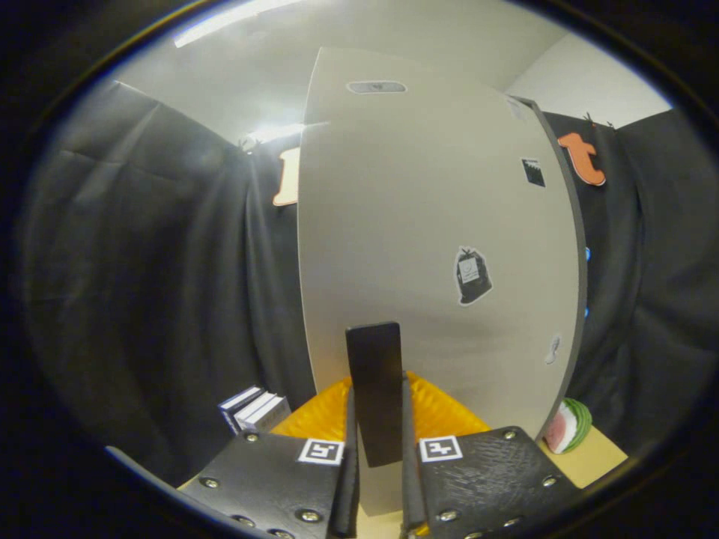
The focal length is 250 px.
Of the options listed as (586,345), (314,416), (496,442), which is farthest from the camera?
(586,345)

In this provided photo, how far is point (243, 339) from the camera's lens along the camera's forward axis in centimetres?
80.6

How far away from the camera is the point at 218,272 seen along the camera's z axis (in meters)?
0.77

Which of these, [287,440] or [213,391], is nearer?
[287,440]

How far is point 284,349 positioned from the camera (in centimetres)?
83.1

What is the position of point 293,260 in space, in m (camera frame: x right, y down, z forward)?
(-0.241, -0.040, 0.879)

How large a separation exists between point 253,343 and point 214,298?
0.25m

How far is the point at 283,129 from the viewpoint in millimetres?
992

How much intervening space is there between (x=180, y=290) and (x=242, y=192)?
1.726 ft

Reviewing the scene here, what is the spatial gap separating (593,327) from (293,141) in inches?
59.17

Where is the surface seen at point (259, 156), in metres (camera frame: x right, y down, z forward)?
(-0.477, -0.599, 0.963)

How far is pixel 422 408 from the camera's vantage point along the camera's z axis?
0.310 ft

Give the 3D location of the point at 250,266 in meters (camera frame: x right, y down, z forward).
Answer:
(-0.419, -0.018, 0.879)

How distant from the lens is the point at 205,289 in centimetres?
71.7

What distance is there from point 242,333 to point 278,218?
51.2 centimetres

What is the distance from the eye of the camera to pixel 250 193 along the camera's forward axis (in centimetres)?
92.7

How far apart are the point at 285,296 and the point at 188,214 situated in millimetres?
495

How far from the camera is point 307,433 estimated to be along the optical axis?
0.255 ft

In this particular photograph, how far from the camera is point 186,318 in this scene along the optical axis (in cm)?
62.8

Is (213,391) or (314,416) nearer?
(314,416)

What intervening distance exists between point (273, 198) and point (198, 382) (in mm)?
835

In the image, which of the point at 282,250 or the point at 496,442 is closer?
the point at 496,442

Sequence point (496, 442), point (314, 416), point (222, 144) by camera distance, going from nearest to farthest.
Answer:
point (496, 442)
point (314, 416)
point (222, 144)
